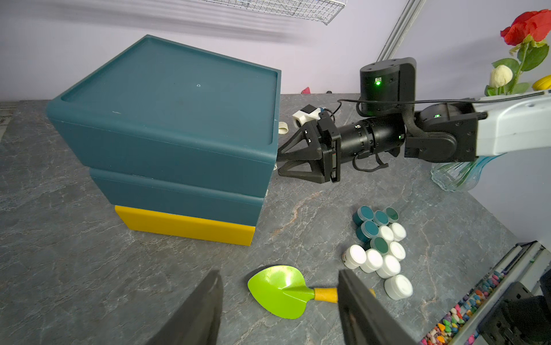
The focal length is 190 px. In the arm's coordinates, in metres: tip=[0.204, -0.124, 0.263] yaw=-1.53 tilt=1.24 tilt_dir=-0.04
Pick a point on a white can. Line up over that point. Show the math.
White can: pixel (399, 288)
Spot straight below the gripper: (237, 335)
Error right in the picture ~ 0.273 m
Error up in the picture ~ 0.065 m
Picture right, in the arm's axes = (cos(yaw), sin(yaw)) = (cos(-1.53), sin(-1.53)) = (0.041, -0.999)
Picture up, in the arm's axes = (-sin(yaw), cos(yaw)) = (0.999, 0.041)
Move = error right * picture right + error up * picture up = 0.273 * (0.041, -0.999) + 0.065 * (0.999, 0.041) = (0.076, -0.270) m
Goal = tip + move = (0.204, -0.124) + (0.076, -0.270) = (0.280, -0.394) m
Length of the move = sqrt(0.076**2 + (-0.270)**2) = 0.280 m
Lined up before the move (within 0.02 m)? 0.280 >= 0.02, so no
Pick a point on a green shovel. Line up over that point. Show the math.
Green shovel: pixel (278, 288)
Spot straight below the gripper: (237, 335)
Error right in the picture ~ 0.059 m
Error up in the picture ~ 0.058 m
Picture right, in the arm's axes = (cos(yaw), sin(yaw)) = (cos(-1.53), sin(-1.53)) = (0.041, -0.999)
Picture up, in the arm's axes = (-sin(yaw), cos(yaw)) = (0.999, 0.041)
Move = error right * picture right + error up * picture up = 0.059 * (0.041, -0.999) + 0.058 * (0.999, 0.041) = (0.060, -0.057) m
Goal = tip + move = (0.204, -0.124) + (0.060, -0.057) = (0.264, -0.181) m
Length of the move = sqrt(0.060**2 + (-0.057)**2) = 0.083 m
Lined up before the move (within 0.02 m)? 0.083 >= 0.02, so no
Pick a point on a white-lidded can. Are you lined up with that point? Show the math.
White-lidded can: pixel (372, 265)
Spot straight below the gripper: (237, 335)
Error right in the picture ~ 0.232 m
Error up in the picture ~ 0.099 m
Picture right, in the arm's axes = (cos(yaw), sin(yaw)) = (cos(-1.53), sin(-1.53)) = (0.041, -0.999)
Picture up, in the arm's axes = (-sin(yaw), cos(yaw)) = (0.999, 0.041)
Move = error right * picture right + error up * picture up = 0.232 * (0.041, -0.999) + 0.099 * (0.999, 0.041) = (0.108, -0.228) m
Goal = tip + move = (0.204, -0.124) + (0.108, -0.228) = (0.312, -0.352) m
Length of the move = sqrt(0.108**2 + (-0.228)**2) = 0.252 m
Lined up (within 0.02 m)? 0.252 >= 0.02, so no
